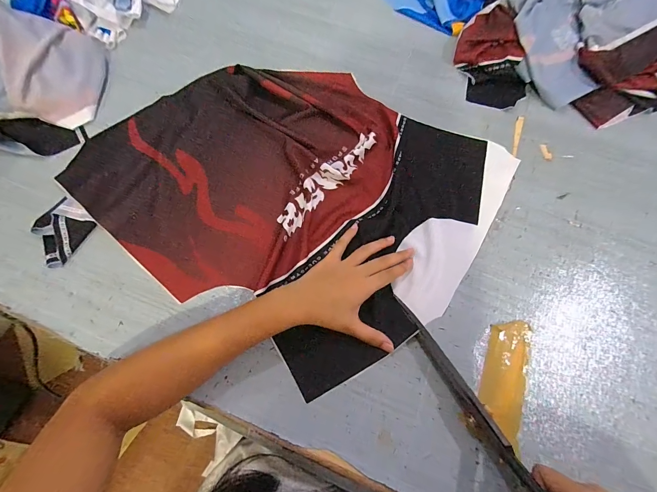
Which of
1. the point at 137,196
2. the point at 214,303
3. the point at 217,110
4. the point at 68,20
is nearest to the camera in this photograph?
the point at 214,303

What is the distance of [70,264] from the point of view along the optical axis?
0.394m

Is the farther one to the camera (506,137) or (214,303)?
(506,137)

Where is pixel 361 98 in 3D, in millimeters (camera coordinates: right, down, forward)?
(54, -239, 501)

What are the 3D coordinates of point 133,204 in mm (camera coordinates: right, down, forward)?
(-262, -56, 417)

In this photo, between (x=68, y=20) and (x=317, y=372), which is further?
(x=68, y=20)

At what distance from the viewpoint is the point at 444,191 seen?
17.47 inches

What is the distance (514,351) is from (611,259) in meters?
0.196

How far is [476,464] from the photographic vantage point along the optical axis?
31.8 cm

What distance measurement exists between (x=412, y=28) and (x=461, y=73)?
0.130 meters

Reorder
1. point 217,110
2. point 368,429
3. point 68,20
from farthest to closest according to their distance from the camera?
point 68,20
point 217,110
point 368,429

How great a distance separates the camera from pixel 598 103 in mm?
500

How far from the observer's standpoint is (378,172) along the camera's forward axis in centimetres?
44.8

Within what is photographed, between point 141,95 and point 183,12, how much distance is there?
21.1cm

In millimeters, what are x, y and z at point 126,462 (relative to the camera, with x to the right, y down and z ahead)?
(-590, 634, 908)

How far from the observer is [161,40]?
21.38 inches

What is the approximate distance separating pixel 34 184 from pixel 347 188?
0.424 meters

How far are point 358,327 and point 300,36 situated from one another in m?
0.524

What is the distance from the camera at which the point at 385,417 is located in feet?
1.097

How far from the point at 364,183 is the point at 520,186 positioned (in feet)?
0.744

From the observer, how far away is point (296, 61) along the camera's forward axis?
54.0 cm

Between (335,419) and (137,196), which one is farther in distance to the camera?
(137,196)

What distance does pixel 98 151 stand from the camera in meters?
0.448
